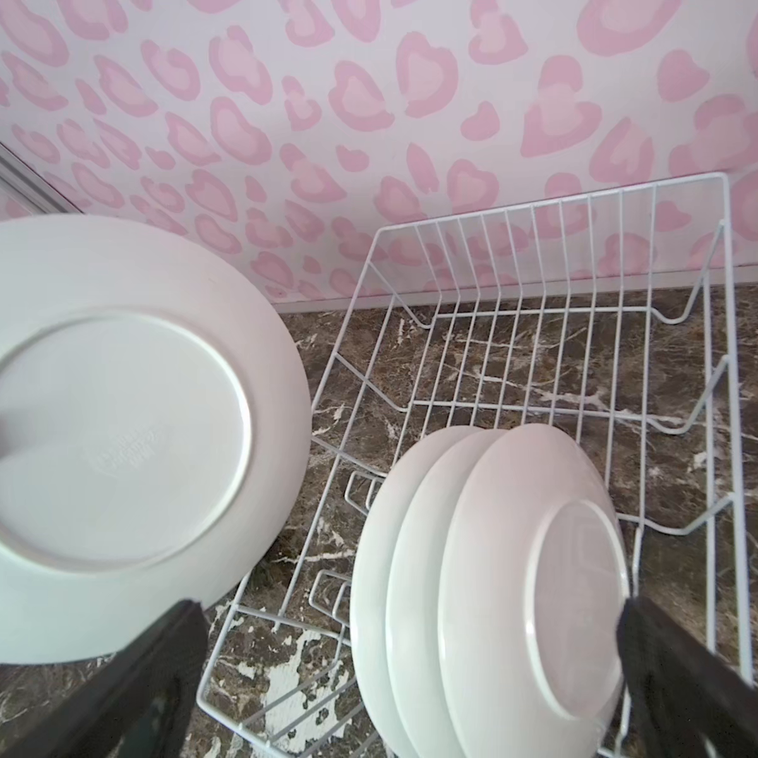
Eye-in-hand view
[request] Left or right of the claw is the round plate at pixel column 72, row 335?
[reply] Left.
[request] how far is the round plate at pixel column 72, row 335 off the gripper line vertically in the hand cam
Use cm. A rough figure will do.
[reply] Up: 2 cm.
[request] How far does the TCP still need to travel forward to reach the level of the rack at pixel column 506, row 327 in cm? A rough figure will do.
[reply] 41 cm.
[request] Distance the end effector must still advance to draw level with the round plate at pixel column 72, row 335 in cm? A rough figure will do.
[reply] 11 cm.
